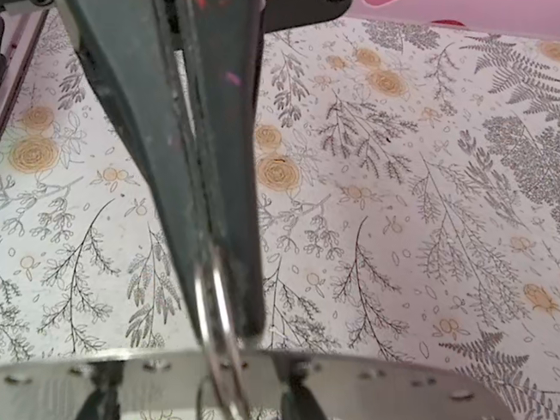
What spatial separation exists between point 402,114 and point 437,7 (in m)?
0.245

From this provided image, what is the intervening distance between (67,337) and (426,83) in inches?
16.75

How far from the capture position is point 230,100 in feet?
0.278

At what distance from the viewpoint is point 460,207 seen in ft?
1.694

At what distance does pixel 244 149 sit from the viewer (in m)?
0.086

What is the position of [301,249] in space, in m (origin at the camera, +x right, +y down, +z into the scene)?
(0.013, 0.024, 0.453)

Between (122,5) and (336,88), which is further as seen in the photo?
(336,88)

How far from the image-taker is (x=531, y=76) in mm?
664

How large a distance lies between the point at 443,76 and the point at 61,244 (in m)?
0.427

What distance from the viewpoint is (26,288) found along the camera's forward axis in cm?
38.3

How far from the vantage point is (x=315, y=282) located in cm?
43.9

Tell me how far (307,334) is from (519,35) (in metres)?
0.562

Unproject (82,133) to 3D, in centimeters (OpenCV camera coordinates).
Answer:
(-16.9, -6.1, 47.3)

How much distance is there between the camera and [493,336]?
0.447 metres

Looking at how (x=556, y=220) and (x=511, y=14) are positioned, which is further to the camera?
(x=511, y=14)

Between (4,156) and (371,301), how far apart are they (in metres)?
0.299

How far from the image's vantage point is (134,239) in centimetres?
42.3

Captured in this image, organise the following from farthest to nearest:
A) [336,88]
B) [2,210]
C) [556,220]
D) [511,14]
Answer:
1. [511,14]
2. [336,88]
3. [556,220]
4. [2,210]

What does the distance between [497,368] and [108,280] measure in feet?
0.871

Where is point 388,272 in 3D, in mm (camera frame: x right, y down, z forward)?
(76, 38, 458)

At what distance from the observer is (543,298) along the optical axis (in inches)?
18.85

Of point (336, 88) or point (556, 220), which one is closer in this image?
point (556, 220)

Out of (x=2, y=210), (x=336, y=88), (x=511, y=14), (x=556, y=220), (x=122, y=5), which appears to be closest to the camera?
(x=122, y=5)
